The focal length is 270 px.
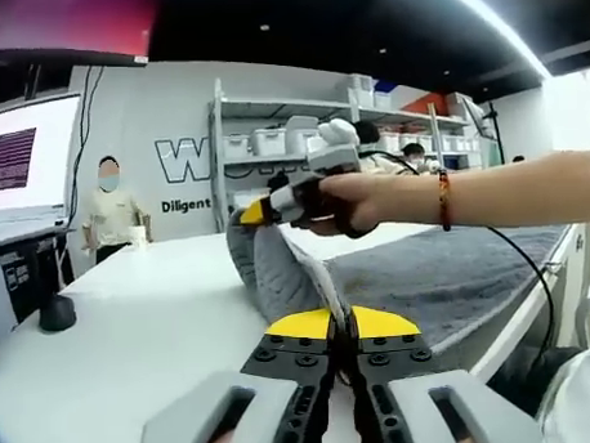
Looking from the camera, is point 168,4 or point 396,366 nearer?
point 396,366

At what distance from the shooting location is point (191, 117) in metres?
2.659

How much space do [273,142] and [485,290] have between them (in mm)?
2358

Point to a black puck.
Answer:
(57, 313)

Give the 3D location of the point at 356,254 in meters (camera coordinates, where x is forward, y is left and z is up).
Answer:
(0.491, -0.111, -0.062)

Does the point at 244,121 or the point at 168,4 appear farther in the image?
the point at 244,121

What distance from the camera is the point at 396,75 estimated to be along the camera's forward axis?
361.3cm

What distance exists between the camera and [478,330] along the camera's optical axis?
0.160 meters

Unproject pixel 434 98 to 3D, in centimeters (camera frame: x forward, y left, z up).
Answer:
(427.4, -260.6, 230.5)

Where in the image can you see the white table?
(114, 356)

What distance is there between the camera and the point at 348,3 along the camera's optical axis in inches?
80.74

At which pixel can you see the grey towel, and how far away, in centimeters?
(463, 273), 27.7 centimeters

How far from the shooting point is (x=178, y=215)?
265.1 centimetres

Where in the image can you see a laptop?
(18, 155)

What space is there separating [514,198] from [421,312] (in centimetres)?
13.8

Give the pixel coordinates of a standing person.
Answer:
(110, 207)

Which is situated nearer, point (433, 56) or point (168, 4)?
point (168, 4)

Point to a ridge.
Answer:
[276,264]

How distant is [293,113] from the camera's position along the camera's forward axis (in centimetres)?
288.1

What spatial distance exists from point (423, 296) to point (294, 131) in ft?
8.089

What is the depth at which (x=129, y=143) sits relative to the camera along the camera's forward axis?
2.351 metres

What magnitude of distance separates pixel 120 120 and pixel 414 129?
411.0cm

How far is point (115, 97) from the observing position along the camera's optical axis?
85.97 inches
